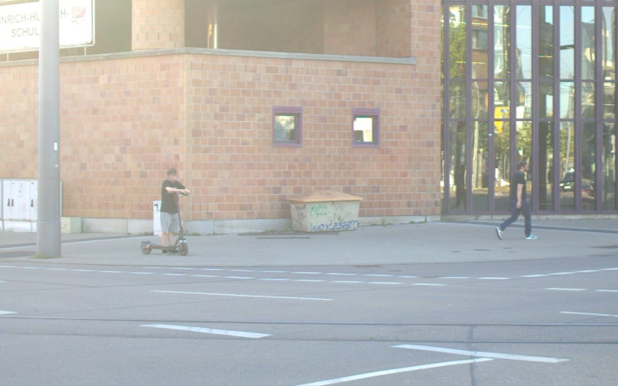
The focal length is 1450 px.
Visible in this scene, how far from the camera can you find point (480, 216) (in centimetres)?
3953

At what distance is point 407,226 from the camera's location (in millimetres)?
36327

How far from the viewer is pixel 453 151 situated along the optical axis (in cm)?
3904

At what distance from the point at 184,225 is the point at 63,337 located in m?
15.7

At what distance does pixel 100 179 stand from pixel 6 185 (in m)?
3.40

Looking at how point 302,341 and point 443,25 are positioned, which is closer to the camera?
point 302,341

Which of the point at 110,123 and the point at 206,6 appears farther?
the point at 206,6

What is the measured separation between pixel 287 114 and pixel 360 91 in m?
2.27

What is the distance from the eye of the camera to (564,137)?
39.8m

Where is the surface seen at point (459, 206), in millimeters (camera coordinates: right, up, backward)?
(4143, -371, -39709)

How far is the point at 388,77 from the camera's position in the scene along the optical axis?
37873 mm

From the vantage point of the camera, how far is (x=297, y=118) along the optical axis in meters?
37.1

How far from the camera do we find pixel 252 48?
43.9 meters

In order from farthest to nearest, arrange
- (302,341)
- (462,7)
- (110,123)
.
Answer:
(462,7) > (110,123) > (302,341)

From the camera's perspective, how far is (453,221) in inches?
1490

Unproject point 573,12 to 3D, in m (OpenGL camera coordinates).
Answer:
(7.29, 4.95, -39.78)

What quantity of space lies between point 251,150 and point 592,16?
10.8 metres

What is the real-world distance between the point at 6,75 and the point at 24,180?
315 cm

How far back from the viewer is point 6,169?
39.9m

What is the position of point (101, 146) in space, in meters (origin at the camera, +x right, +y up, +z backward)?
(-5.33, 1.18, -37.32)

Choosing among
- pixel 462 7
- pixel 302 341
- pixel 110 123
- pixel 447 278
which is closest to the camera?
pixel 302 341

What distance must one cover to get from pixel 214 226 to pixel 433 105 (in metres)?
7.32

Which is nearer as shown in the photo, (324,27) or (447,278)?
(447,278)
